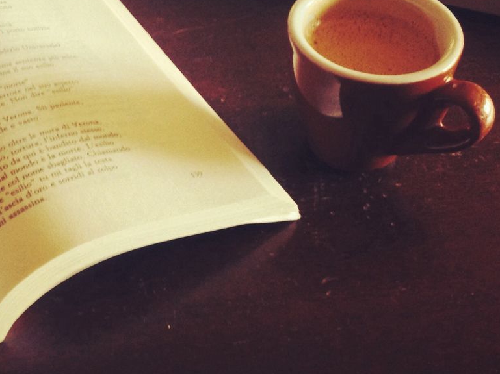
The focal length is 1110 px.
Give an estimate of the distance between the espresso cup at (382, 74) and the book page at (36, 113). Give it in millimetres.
The distance is about 134 millimetres.

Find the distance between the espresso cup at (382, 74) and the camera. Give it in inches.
The depth is 16.4 inches.

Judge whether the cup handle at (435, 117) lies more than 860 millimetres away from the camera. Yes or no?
no

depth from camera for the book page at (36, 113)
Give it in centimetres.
That's 43.9 centimetres.

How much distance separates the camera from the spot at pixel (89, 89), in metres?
Estimated at 0.455 metres.

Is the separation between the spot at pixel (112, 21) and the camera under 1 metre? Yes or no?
yes

